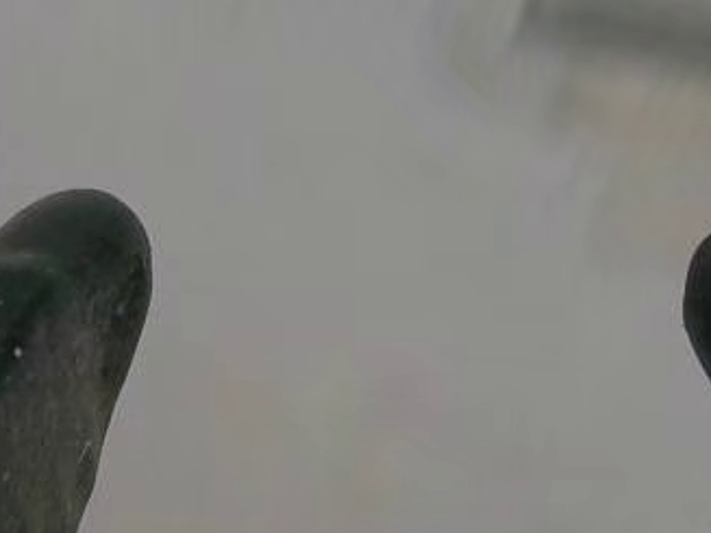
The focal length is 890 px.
[request] I wonder if the spot at (120,88) is further away from the camera than the spot at (346,438). Return a boolean.
[reply] false
[request] I wonder if the spot at (705,109) is further away from the camera than the spot at (459,336). Return a boolean.
[reply] false
[request] Give me the depth of the spot at (627,29).
[reply] 179 millimetres
